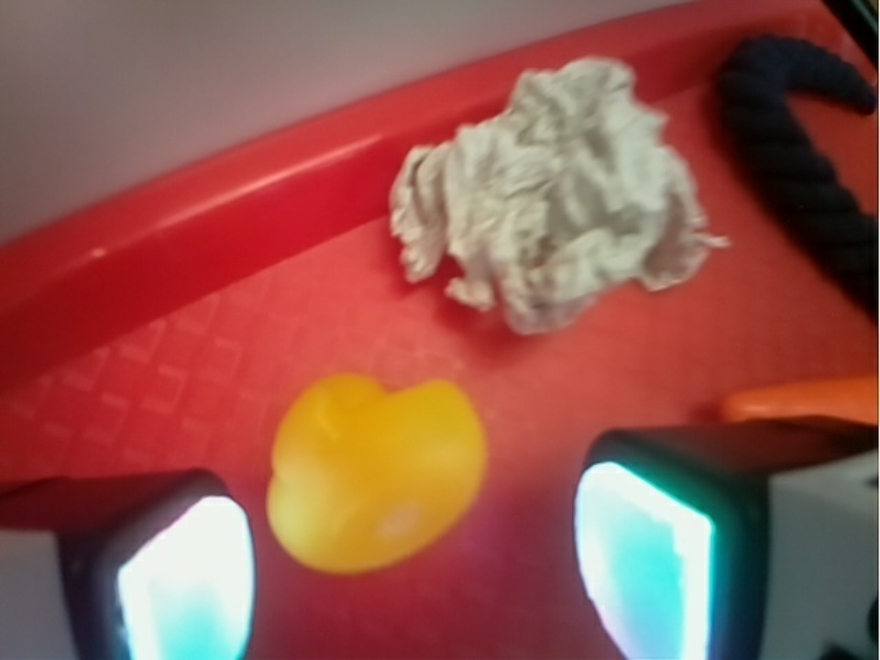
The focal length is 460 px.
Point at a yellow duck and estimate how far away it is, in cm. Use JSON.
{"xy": [374, 475], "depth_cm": 6.0}
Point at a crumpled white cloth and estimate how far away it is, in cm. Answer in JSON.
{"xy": [550, 193], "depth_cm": 7.2}
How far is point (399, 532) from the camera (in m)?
0.065
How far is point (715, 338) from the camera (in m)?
0.102
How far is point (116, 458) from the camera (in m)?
0.078
